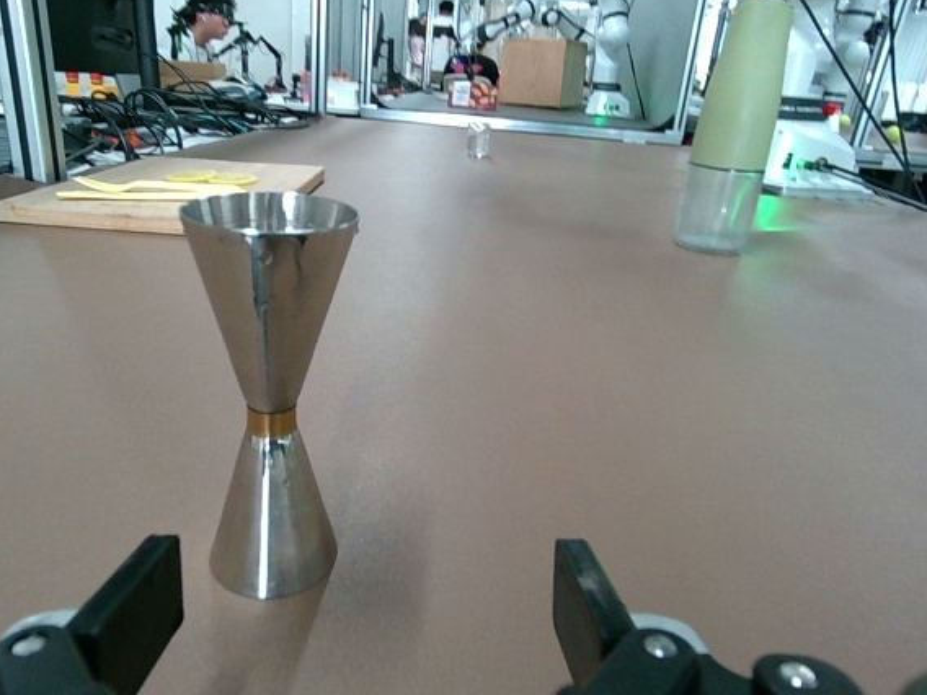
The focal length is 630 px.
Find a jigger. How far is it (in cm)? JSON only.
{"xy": [268, 250], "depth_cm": 14.5}
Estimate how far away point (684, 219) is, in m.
0.66
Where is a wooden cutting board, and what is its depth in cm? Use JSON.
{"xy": [39, 206], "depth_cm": 56.6}
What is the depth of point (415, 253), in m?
0.55
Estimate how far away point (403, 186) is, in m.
0.86
